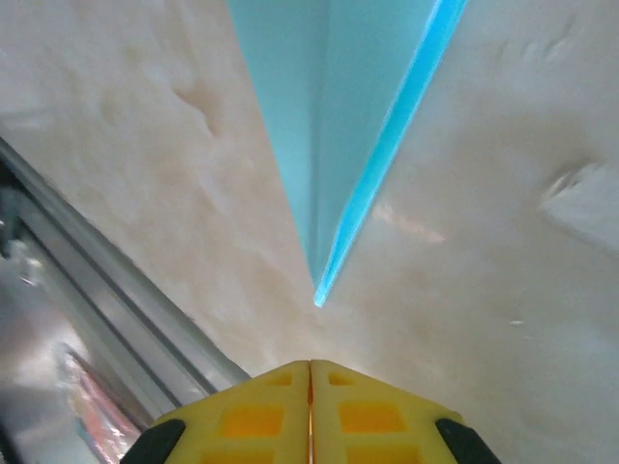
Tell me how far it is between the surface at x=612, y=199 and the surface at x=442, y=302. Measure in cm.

3.8 cm

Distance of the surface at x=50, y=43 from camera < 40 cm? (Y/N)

Y

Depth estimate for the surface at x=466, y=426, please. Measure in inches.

2.5 in

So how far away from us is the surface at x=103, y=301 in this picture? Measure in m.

0.210 m

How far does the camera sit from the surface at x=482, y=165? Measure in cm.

7.7 cm

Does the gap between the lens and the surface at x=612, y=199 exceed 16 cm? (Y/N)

N

